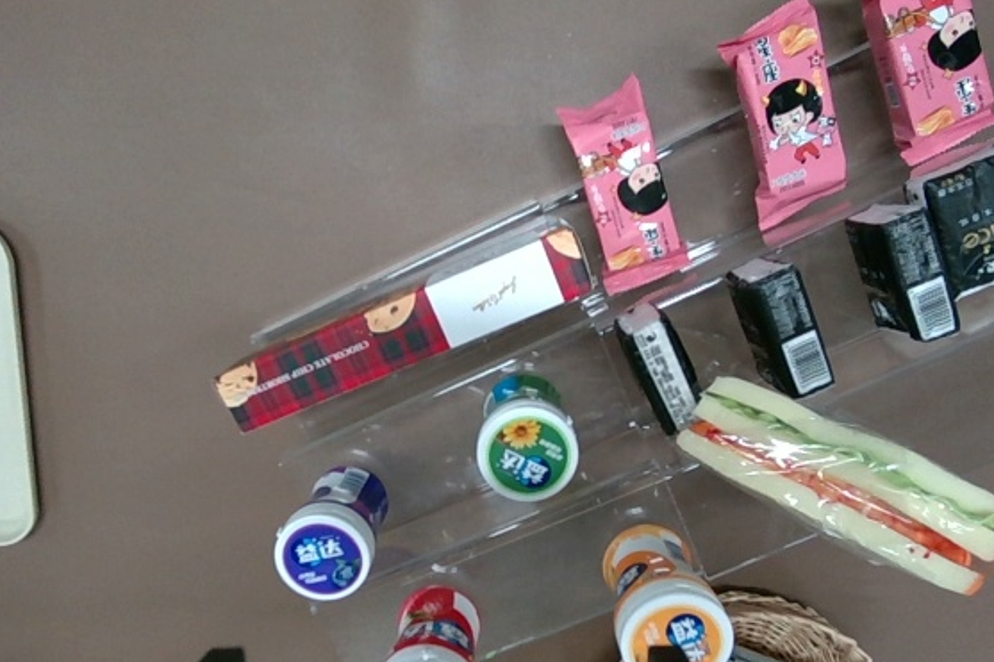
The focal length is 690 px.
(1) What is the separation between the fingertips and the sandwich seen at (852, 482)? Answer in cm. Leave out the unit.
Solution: 24.2
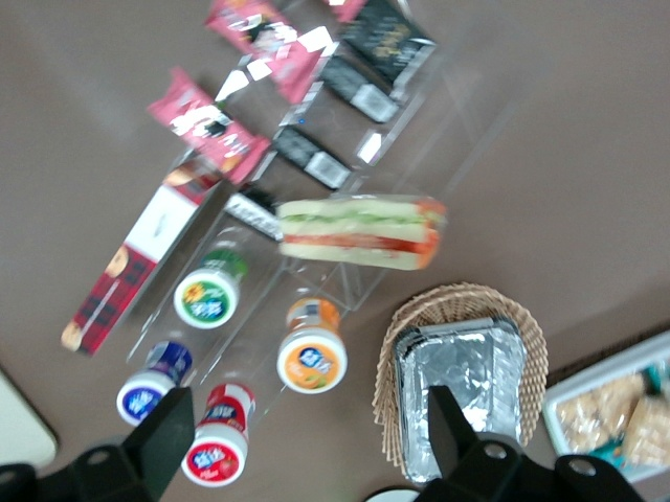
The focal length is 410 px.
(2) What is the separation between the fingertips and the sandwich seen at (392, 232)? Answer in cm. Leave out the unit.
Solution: 15.0
